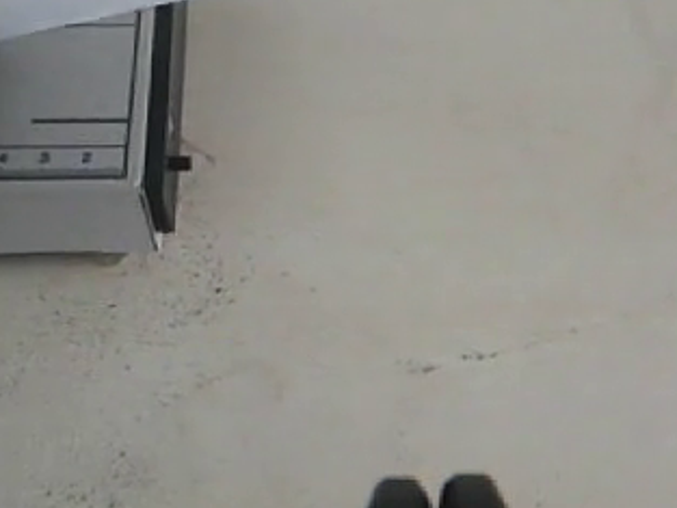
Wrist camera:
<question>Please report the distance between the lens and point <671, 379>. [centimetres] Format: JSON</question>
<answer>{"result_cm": 28.4}</answer>
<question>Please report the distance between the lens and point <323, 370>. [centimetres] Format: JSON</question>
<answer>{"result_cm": 28.8}</answer>
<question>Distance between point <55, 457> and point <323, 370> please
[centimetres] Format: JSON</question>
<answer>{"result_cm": 7.1}</answer>
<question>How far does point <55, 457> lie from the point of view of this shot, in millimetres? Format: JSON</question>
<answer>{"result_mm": 278}</answer>
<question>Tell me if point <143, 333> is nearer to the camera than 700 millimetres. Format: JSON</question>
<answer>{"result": true}</answer>
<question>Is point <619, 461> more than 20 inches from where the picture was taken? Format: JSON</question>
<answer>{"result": false}</answer>
